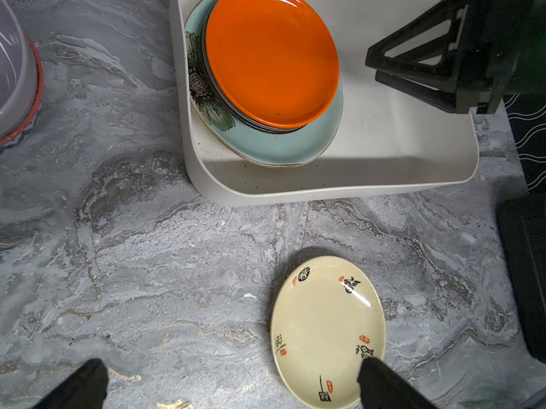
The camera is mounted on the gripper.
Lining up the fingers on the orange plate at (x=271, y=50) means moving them four centimetres right and eleven centimetres up.
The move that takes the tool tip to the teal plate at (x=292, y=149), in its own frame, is seven centimetres right, two centimetres up and twenty-four centimetres forward.
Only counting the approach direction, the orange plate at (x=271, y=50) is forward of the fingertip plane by twenty-eight centimetres.
